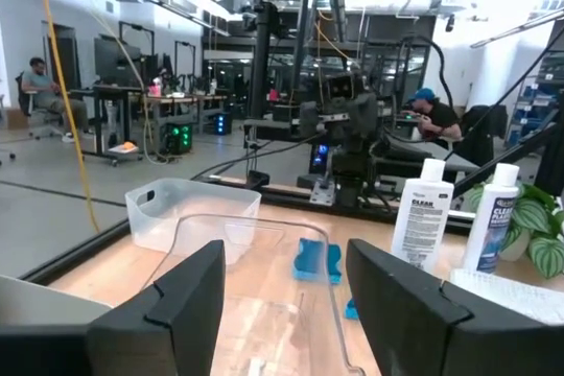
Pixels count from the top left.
Assuming the lens faces south, is the wavy blue sponge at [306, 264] east or west of the white bottle at [427, 191]?
east
If the white bottle at [427, 191] and the wavy blue sponge swapped places, which one would move rightward in the picture, the white bottle at [427, 191] or the wavy blue sponge?
the wavy blue sponge
Reading the picture upward from its lower edge, which comes last, the white bottle at [427, 191] or the wavy blue sponge?
the white bottle
Viewing this photo on a small screen that starts at the top and scrolls down, which of the wavy blue sponge or the white bottle at [427, 191] comes into view first?
the white bottle
